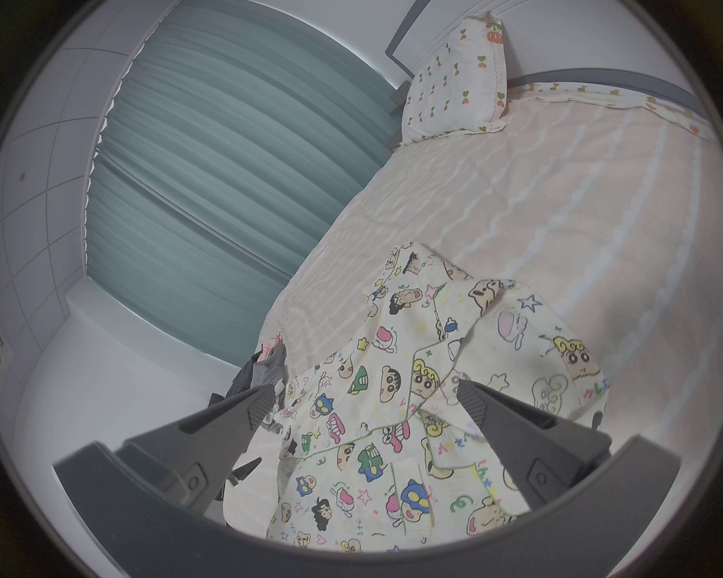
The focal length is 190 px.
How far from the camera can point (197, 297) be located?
160.7cm

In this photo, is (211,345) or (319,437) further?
(211,345)

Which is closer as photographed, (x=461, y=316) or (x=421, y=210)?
(x=461, y=316)

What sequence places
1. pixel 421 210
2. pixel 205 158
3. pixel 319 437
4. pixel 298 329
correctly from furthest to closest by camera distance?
pixel 205 158, pixel 298 329, pixel 421 210, pixel 319 437

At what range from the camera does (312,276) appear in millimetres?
956

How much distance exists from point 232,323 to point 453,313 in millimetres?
2221

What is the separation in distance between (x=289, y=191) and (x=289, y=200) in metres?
0.065

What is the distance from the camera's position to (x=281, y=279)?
66.05 inches

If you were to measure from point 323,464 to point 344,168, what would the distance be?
1561 millimetres

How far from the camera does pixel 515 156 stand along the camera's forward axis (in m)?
0.257

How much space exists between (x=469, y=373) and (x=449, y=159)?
537mm

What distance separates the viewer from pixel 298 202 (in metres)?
1.363

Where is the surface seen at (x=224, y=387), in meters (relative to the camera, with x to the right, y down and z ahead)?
(-1.668, 1.207, 1.947)

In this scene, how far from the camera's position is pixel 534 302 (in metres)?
0.163

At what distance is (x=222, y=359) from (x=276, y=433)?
7.504ft

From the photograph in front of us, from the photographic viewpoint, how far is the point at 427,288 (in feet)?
0.869

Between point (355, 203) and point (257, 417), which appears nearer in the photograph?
point (257, 417)

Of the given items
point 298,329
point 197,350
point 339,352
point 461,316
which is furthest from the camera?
point 197,350

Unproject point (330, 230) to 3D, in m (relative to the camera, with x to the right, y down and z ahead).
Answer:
(-0.182, -0.353, 1.138)

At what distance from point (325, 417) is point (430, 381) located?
0.708 feet

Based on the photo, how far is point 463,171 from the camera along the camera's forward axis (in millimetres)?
372

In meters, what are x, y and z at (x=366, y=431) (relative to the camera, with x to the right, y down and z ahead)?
(0.009, 0.200, 0.240)

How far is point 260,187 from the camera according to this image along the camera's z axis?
1251mm
